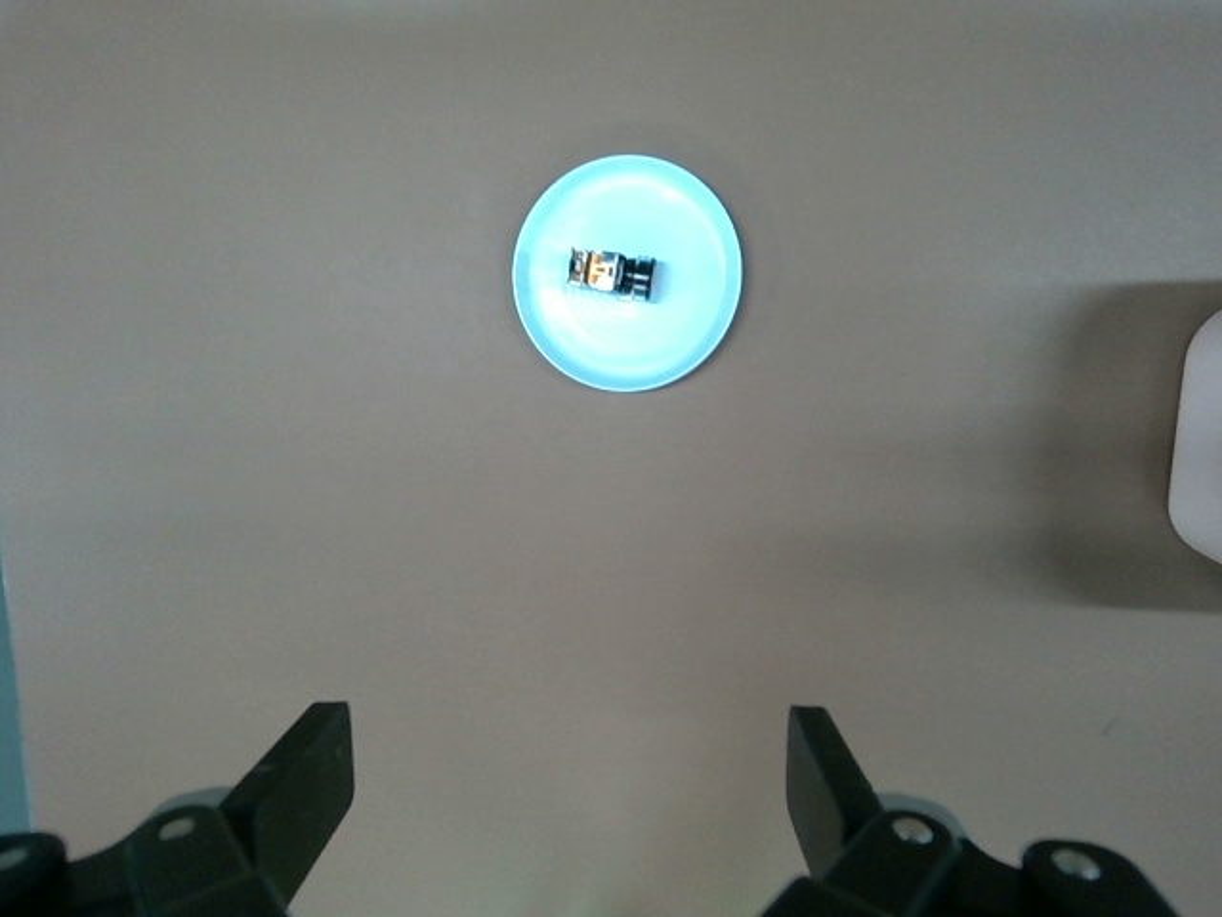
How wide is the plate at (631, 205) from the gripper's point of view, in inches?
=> approximately 7 inches
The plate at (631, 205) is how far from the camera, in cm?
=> approximately 60 centimeters
